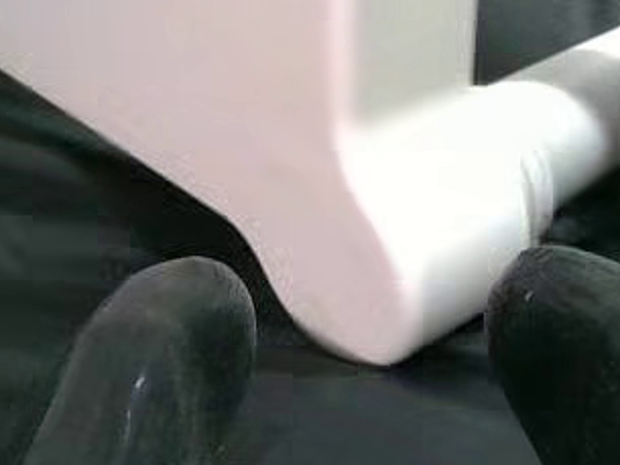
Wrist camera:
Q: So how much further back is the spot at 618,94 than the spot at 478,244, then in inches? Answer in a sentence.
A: Depth difference is 1.6 inches.
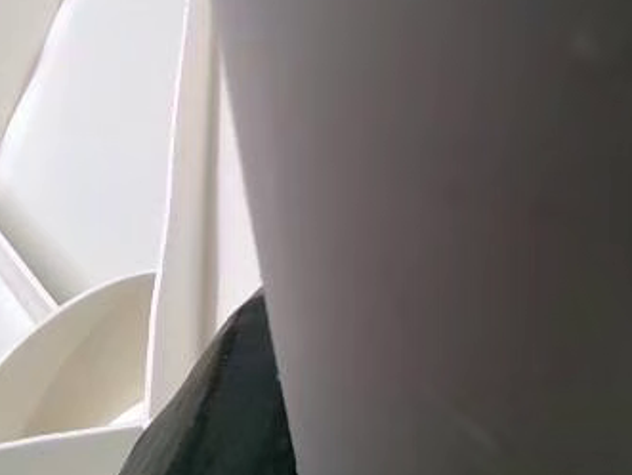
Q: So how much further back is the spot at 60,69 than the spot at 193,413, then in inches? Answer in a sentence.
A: Depth difference is 7.5 inches.
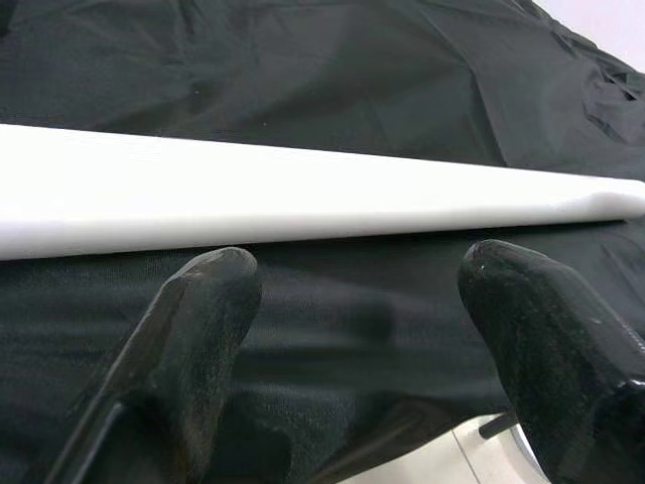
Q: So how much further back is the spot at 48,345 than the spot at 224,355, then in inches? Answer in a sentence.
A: Depth difference is 1.2 inches.
